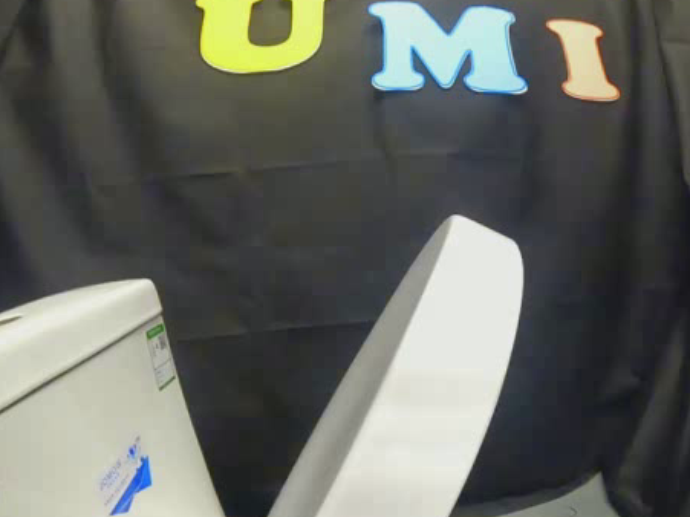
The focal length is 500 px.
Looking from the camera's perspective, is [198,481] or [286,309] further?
[286,309]

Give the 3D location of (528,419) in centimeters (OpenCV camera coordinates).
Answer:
(41.4, 40.9, 102.0)

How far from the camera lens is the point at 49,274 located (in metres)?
0.979

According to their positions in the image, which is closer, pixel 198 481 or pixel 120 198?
pixel 198 481

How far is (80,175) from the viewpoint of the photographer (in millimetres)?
1014

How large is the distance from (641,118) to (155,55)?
118.6 cm

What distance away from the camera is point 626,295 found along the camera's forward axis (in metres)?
1.059

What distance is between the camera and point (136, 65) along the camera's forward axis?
1.048 meters

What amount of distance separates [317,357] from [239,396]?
0.194 metres

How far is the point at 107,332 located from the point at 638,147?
4.020 ft

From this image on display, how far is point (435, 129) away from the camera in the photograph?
1061 millimetres

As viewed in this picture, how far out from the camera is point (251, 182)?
104.2 cm

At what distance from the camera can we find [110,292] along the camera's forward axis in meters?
0.373

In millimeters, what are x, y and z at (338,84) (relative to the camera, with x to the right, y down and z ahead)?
(-27, -452, 1072)

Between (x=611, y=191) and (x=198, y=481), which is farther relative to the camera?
(x=611, y=191)

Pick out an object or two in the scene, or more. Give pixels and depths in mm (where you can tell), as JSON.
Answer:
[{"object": "toilet lid", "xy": [410, 395]}, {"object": "tank", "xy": [20, 464], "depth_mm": 219}]

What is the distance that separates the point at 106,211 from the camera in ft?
3.344

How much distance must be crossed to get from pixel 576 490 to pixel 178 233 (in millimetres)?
1164
